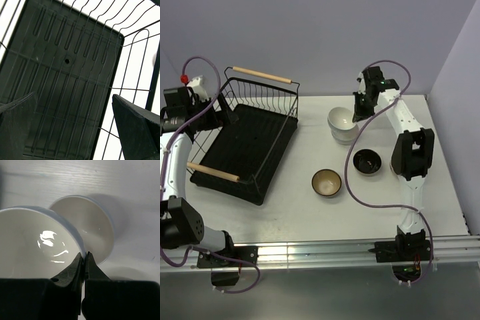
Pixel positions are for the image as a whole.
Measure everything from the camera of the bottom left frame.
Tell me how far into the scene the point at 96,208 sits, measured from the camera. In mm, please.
About 227 millimeters.
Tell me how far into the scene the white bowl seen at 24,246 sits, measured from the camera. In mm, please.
About 167 millimeters.
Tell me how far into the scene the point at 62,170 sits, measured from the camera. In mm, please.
About 224 millimeters.
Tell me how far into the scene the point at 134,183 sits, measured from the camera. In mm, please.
About 195 millimeters.
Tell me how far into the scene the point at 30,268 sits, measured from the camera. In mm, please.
About 173 millimeters.
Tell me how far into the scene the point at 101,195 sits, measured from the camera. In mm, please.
About 219 millimeters.
